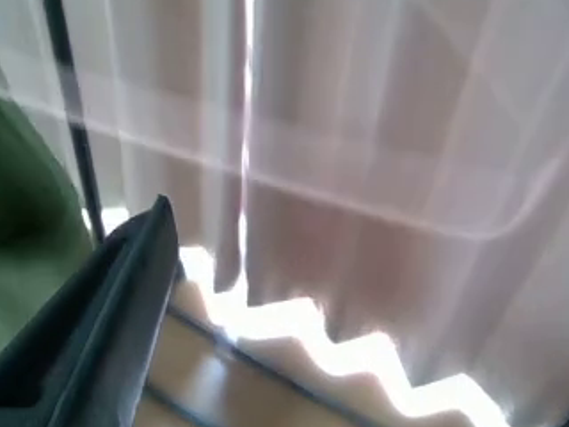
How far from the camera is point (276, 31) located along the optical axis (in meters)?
0.708

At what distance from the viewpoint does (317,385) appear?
3.371ft

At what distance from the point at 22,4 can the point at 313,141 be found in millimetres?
447

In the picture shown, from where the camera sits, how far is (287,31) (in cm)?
69.7

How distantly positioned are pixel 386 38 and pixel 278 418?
0.657 metres

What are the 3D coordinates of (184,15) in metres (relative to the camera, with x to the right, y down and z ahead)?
(-0.123, -0.245, 0.751)

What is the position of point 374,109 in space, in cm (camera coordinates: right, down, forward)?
(11.5, -13.1, 73.7)

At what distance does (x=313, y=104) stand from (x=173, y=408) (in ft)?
1.903

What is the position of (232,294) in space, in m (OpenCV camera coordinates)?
(-0.101, 0.159, 1.138)

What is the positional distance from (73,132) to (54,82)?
11.0 centimetres

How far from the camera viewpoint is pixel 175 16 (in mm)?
755

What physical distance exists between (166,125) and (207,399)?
472 millimetres

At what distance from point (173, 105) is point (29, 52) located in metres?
0.240

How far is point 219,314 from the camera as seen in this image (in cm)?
111.5

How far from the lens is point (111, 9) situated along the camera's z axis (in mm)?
805

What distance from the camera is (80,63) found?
36.86 inches

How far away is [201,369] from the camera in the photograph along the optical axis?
1.050 meters

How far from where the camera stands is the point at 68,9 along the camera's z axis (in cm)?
87.3
